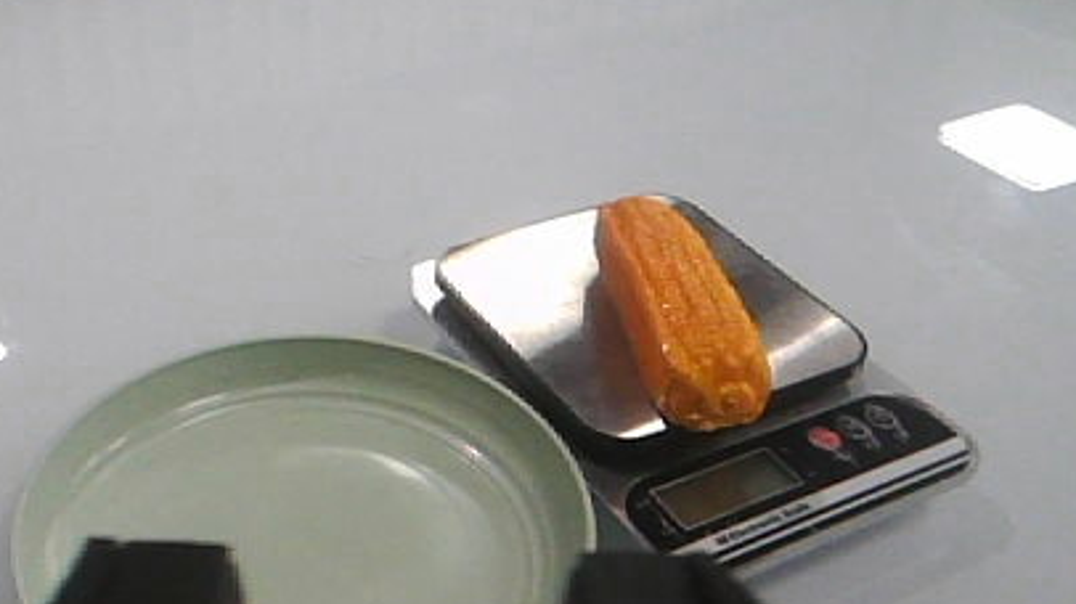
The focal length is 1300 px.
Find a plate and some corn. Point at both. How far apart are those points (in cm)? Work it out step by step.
Plate: at (401, 512), depth: about 48.3 cm
Corn: at (698, 345), depth: about 45.8 cm
Offset across the image: about 12.2 cm
Depth offset = 48.3 - 45.8 = 2.5 cm
Straight-line distance = sqrt(offset across the image^2 + depth offset^2) = sqrt(12.2^2 + 2.5^2) = 12.5 cm
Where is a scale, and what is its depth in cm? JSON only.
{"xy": [844, 451], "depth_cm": 48.8}
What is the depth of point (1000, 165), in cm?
72.7
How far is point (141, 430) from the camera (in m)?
0.501
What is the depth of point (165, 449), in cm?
50.2
